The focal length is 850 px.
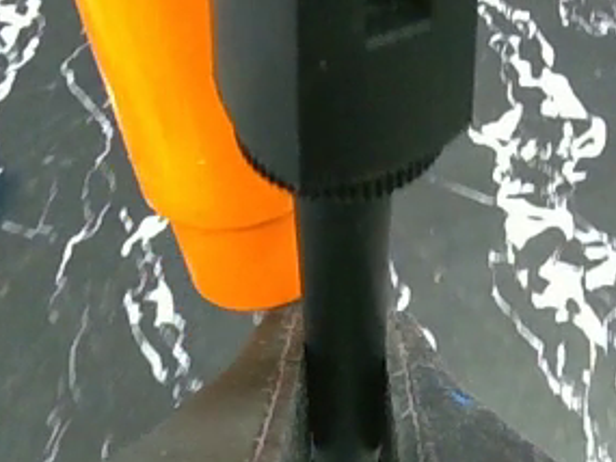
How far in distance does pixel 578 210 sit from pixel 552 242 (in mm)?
19

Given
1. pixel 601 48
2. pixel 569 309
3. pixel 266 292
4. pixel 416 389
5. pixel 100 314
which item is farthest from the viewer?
pixel 601 48

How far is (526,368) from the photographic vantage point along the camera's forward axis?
0.318 meters

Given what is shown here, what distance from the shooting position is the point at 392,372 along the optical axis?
0.110m

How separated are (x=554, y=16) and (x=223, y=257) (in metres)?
0.326

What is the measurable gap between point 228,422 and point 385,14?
49mm

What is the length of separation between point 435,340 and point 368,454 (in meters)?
0.217

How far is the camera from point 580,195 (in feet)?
1.156

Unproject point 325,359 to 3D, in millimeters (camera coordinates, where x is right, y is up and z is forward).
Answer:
(2, -16, 107)

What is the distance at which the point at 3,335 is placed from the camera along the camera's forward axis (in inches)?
14.13

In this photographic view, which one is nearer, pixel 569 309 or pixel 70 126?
pixel 569 309

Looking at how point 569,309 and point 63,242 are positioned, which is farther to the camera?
point 63,242

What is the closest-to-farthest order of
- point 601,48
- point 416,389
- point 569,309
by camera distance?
point 416,389 < point 569,309 < point 601,48

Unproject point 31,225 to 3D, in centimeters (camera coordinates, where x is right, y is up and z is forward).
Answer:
(-12.3, 0.2, 38.6)

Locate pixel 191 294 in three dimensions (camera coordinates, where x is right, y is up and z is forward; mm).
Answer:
(-48, -26, 355)

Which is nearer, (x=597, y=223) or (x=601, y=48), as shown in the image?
(x=597, y=223)

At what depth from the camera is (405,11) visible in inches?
2.53

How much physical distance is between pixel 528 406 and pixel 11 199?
0.810 feet

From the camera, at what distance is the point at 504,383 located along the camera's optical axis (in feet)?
1.036

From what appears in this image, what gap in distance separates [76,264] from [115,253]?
0.017 metres

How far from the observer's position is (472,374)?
12.57 inches

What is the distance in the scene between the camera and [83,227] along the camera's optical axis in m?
0.382

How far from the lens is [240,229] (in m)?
0.125
